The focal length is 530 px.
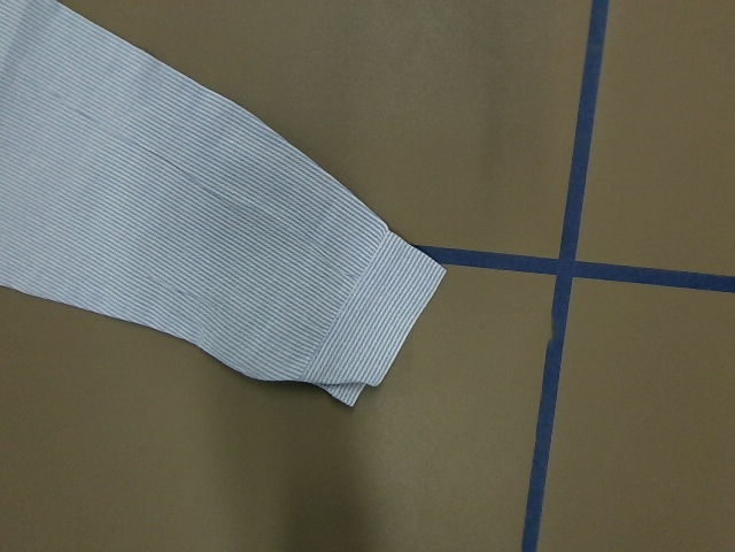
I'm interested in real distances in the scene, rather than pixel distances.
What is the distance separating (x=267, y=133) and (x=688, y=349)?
290mm

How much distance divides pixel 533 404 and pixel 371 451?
0.348 ft

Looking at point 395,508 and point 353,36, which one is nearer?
point 353,36

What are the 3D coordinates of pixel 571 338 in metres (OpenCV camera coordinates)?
(0.125, 0.040, 0.329)

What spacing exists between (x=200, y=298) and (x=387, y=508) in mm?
178

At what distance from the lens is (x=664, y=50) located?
31.4 centimetres

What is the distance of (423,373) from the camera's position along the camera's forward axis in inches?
13.10

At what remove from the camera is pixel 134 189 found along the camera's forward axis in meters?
0.328

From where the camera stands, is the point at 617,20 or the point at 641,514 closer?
the point at 617,20

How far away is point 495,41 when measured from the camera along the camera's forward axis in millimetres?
316

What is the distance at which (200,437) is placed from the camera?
33.9 cm

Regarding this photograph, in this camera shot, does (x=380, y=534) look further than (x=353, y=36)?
Yes

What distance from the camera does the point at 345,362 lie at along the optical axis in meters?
0.320

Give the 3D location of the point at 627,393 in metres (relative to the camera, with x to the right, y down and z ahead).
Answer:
(0.161, 0.074, 0.331)

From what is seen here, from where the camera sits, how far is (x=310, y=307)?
0.322 meters

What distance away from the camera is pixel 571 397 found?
1.088 feet

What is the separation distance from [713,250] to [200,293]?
1.033 feet

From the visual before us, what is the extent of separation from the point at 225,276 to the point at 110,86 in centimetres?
13.6

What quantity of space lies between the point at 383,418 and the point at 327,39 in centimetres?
23.5

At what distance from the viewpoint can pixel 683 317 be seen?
32.6cm

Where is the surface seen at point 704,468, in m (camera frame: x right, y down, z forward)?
(0.211, 0.122, 0.333)
